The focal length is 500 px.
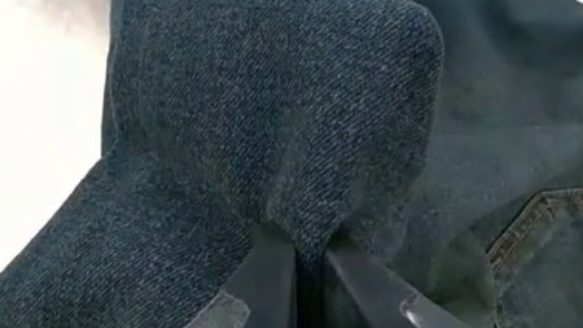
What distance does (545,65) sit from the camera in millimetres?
314

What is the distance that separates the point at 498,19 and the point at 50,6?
32.2 cm

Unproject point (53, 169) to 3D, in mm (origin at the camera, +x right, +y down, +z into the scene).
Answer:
(-161, 4, 328)

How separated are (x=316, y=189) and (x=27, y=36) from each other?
0.347m

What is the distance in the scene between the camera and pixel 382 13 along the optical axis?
4.46 inches

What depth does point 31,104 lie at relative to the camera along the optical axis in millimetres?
346

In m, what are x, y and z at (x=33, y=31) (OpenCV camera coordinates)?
(-0.197, -0.101, 0.368)

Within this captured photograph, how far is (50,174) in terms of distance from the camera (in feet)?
1.072

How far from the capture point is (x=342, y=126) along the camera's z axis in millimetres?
109

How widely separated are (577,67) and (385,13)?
0.250 metres

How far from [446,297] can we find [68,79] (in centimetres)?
28.8

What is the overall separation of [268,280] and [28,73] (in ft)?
1.133

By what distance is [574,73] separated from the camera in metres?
0.311

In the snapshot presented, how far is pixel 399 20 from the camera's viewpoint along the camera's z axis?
112mm

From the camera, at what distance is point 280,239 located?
0.324 ft

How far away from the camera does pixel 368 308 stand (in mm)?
70

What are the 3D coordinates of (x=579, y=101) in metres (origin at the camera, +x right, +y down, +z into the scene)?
(0.169, -0.037, 0.305)
